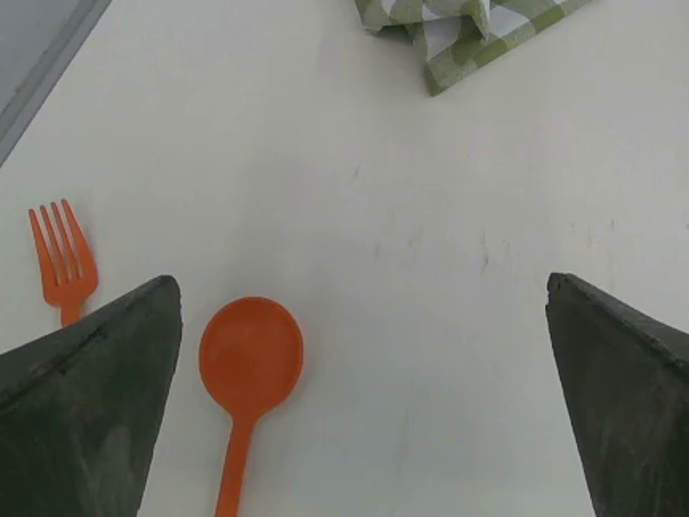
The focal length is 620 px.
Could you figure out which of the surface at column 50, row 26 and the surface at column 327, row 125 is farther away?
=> The surface at column 50, row 26.
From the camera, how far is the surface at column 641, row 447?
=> 10.0 centimeters.
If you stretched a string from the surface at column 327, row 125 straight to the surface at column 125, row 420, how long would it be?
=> 22.8 centimeters.
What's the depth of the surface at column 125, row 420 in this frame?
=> 11.9 centimeters.
